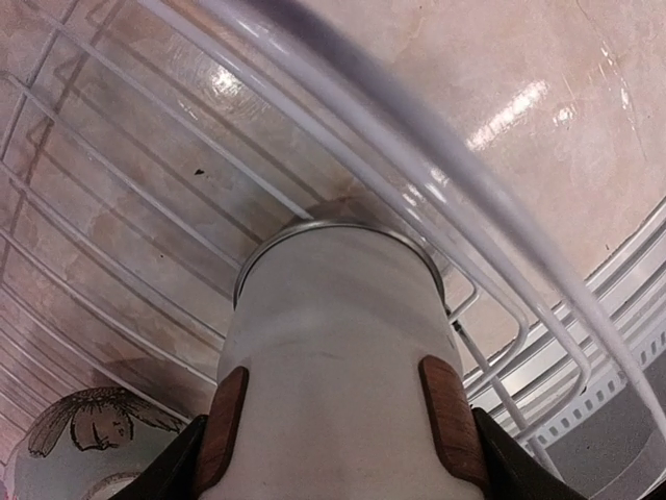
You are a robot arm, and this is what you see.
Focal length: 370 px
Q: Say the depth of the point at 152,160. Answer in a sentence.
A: The point at 152,160 sits about 13.2 centimetres away.
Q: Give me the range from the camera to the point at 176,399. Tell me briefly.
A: About 18.4 centimetres.
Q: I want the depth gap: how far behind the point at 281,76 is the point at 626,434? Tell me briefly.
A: Roughly 11.5 centimetres farther from the camera.
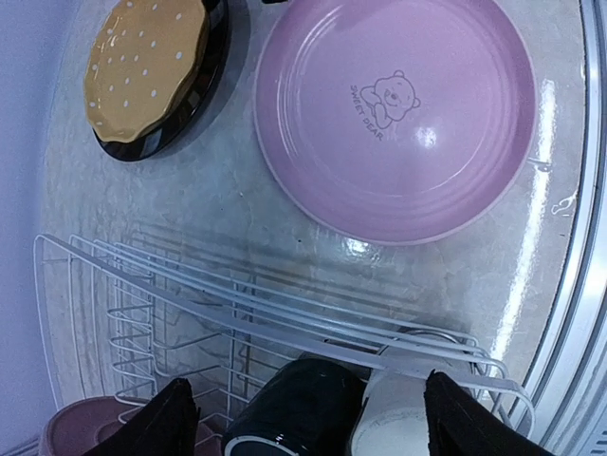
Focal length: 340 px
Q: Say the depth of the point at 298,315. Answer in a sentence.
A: The point at 298,315 sits about 27.4 centimetres away.
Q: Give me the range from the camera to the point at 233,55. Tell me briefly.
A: About 28.2 centimetres.
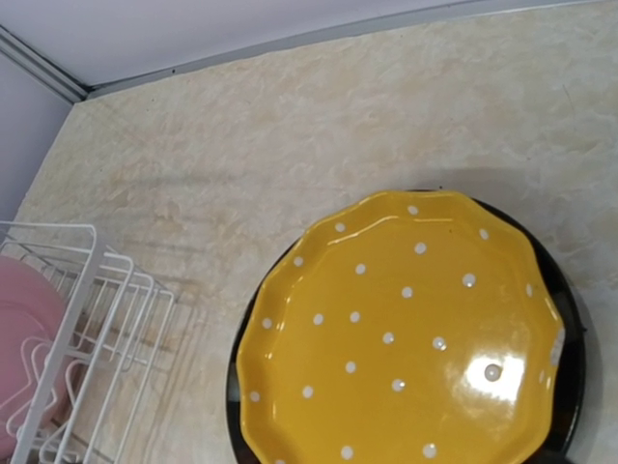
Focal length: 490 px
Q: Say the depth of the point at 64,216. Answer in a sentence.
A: The point at 64,216 sits about 64.6 centimetres away.
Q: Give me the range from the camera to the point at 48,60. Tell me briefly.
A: About 80.5 centimetres.
